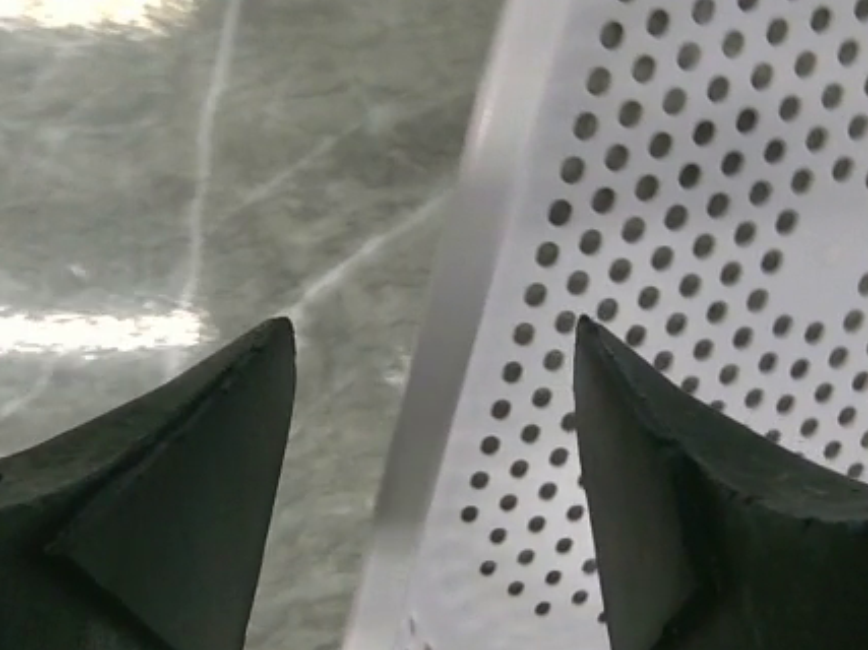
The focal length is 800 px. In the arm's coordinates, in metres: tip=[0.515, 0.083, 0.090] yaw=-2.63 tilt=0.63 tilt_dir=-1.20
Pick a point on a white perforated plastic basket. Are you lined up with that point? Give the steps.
White perforated plastic basket: pixel (810, 124)
Where the gripper would land if lowered straight down: (415, 244)
Error right in the picture ≈ 0.108 m
Error up in the picture ≈ 0.031 m
Picture right, in the arm's axes = (cos(yaw), sin(yaw)) = (cos(-2.63), sin(-2.63)) = (-0.872, -0.490)
Picture up, in the arm's axes = (-sin(yaw), cos(yaw)) = (0.490, -0.872)
Move = error right × picture right + error up × picture up = 0.108 × (-0.872, -0.490) + 0.031 × (0.490, -0.872) = (-0.079, -0.080) m
Target = tip + move = (0.515, 0.083) + (-0.079, -0.080) = (0.436, 0.003) m
Length of the move = √((-0.079)² + (-0.080)²) = 0.112 m
Lined up (within 0.02 m)? 0.112 ≥ 0.02, so no
